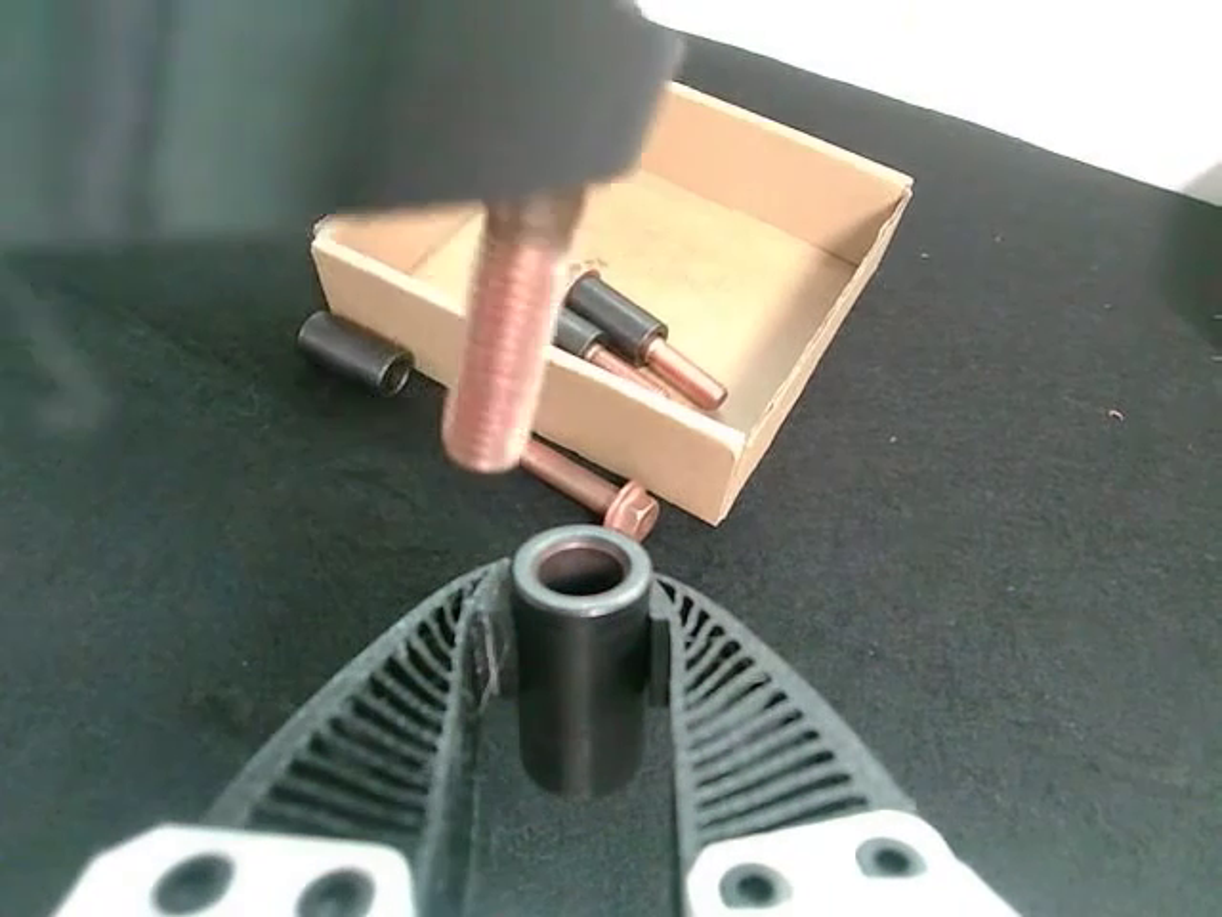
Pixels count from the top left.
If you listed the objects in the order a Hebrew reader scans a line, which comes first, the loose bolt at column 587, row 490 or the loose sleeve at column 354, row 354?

the loose bolt

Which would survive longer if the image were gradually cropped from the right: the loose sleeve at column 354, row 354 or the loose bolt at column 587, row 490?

the loose sleeve

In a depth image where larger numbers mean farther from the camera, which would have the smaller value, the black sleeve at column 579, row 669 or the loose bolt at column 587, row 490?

the black sleeve

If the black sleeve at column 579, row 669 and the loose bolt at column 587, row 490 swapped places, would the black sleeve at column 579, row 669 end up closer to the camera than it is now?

no

